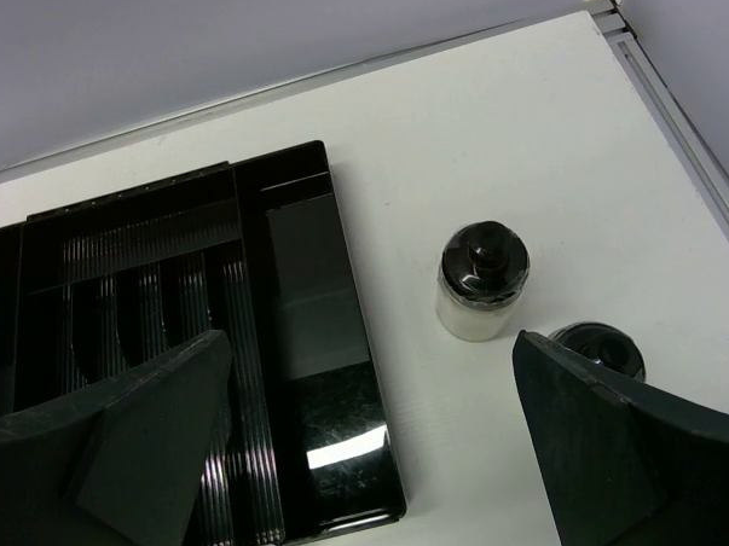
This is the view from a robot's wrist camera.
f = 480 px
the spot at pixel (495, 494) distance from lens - 36.1 centimetres
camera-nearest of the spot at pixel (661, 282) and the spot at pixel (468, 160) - the spot at pixel (661, 282)
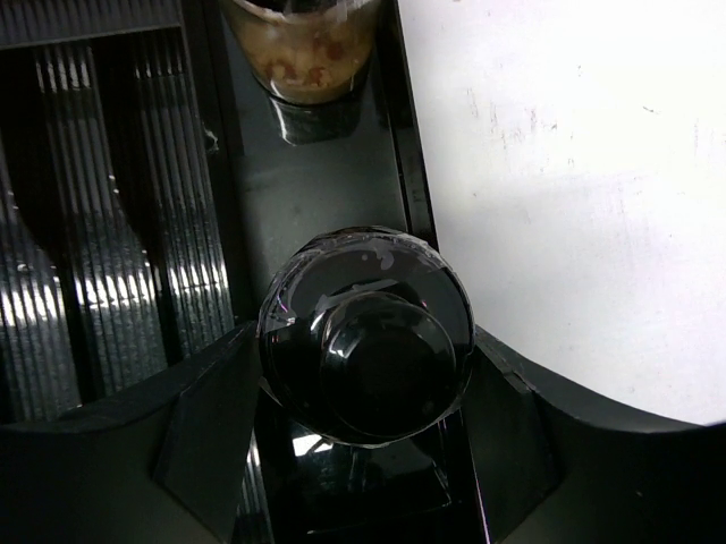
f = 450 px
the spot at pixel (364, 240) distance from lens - 11.3 centimetres
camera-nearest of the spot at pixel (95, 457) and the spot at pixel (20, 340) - the spot at pixel (95, 457)
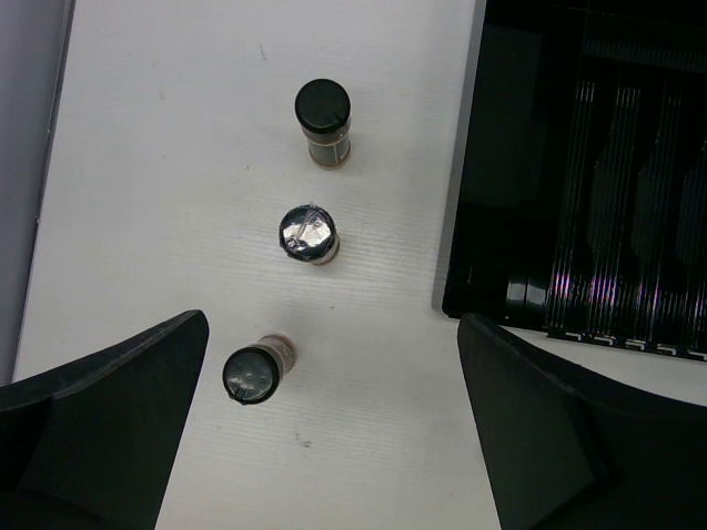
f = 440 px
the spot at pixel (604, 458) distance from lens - 6.7 centimetres
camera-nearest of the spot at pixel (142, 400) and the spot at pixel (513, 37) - the spot at pixel (142, 400)
